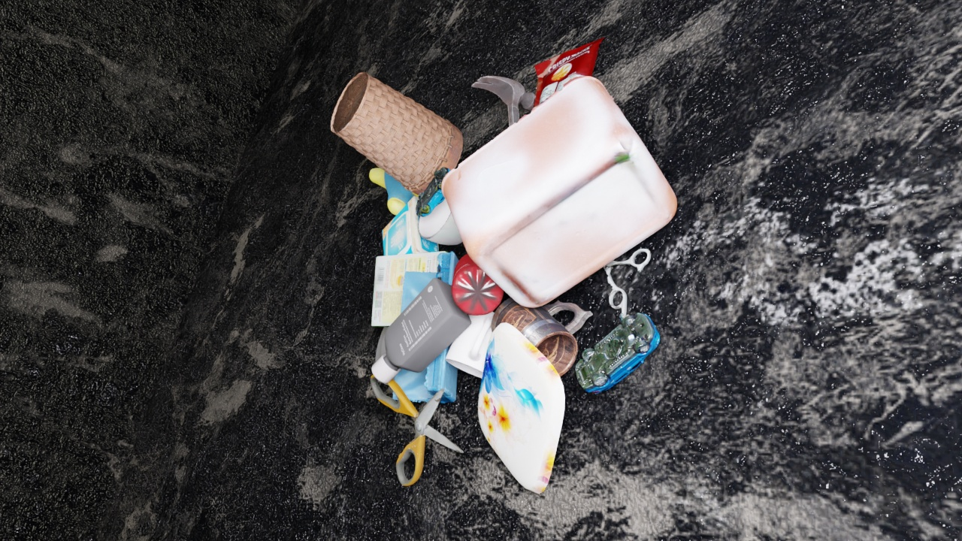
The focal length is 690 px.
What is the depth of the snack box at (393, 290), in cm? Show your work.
Edge pixels: (440, 251), (373, 326)
Real span ≈ 18.2 cm
Span in pixels = √((440 − 373)² + (326 − 251)²) = 101 px
Distance from the camera = focal length × real span / span in pixels = 690 × 18.2 / 101 = 124.3 cm
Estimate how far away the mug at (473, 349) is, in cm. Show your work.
Edge pixels: (492, 312), (477, 377)
Real span ≈ 9.8 cm
Span in pixels = √((492 − 477)² + (377 − 312)²) = 67 px
Distance from the camera = focal length × real span / span in pixels = 690 × 9.8 / 67 = 100.9 cm
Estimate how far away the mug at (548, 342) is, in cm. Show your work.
Edge pixels: (494, 312), (577, 353)
Real span ≈ 12.7 cm
Span in pixels = √((577 − 494)² + (353 − 312)²) = 93 px
Distance from the camera = focal length × real span / span in pixels = 690 × 12.7 / 93 = 94.2 cm
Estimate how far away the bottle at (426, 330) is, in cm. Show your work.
Edge pixels: (372, 374), (451, 294)
Real span ≈ 16.9 cm
Span in pixels = √((451 − 372)² + (374 − 294)²) = 112 px
Distance from the camera = focal length × real span / span in pixels = 690 × 16.9 / 112 = 104.1 cm
